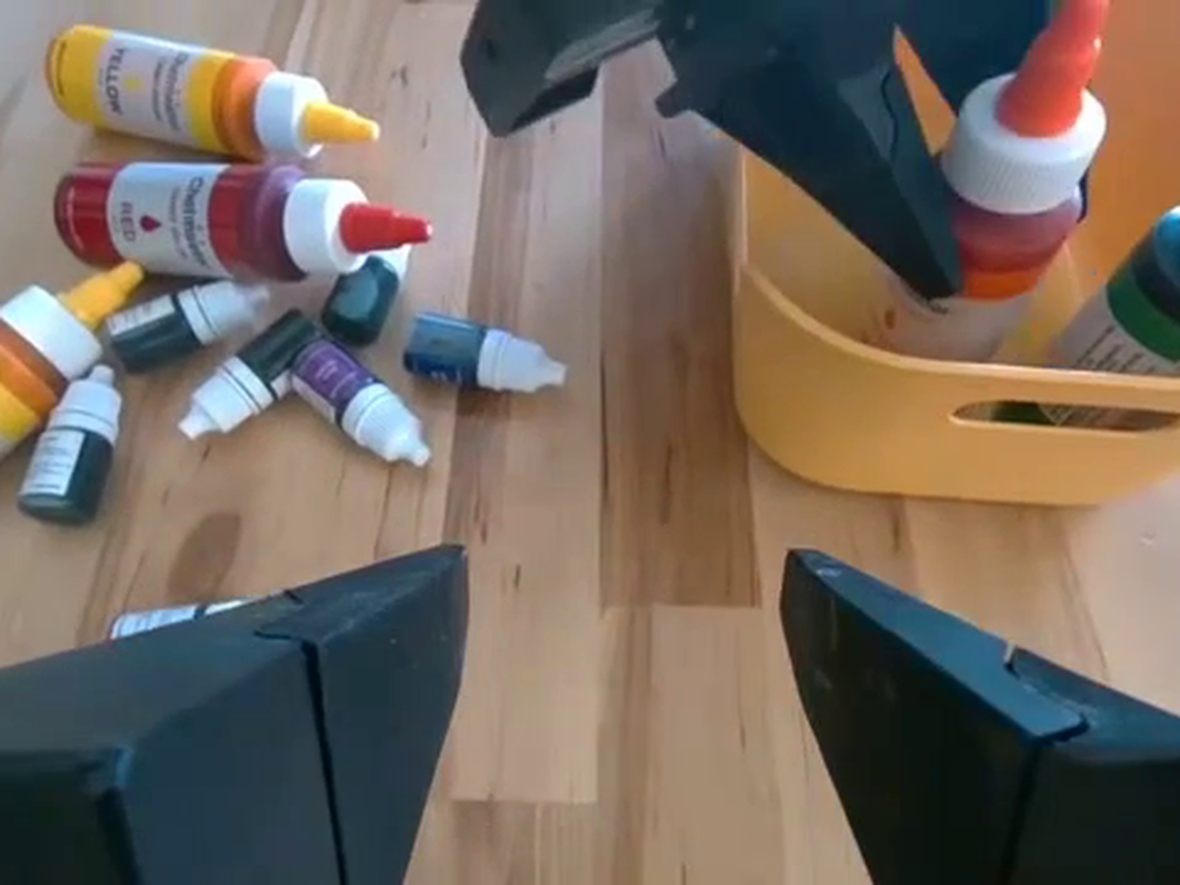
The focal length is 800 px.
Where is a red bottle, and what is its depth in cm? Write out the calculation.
Pixel: (197, 220)
Opposite edges: (240, 275), (243, 165)
Span in the image = √((243 - 240)² + (275 - 165)²) = 110 px
True span ≈ 3.2 cm
Depth = focal length × true span / span in the image = 800 × 3.2 / 110 = 23.3 cm
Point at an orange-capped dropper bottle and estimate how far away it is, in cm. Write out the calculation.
Pixel: (1018, 156)
Opposite edges: (944, 152), (1080, 208)
Span in the image = √((1080 - 944)² + (208 - 152)²) = 147 px
True span ≈ 3.1 cm
Depth = focal length × true span / span in the image = 800 × 3.1 / 147 = 16.9 cm
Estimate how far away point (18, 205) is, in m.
0.289
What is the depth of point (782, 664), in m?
0.207
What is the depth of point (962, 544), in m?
0.224
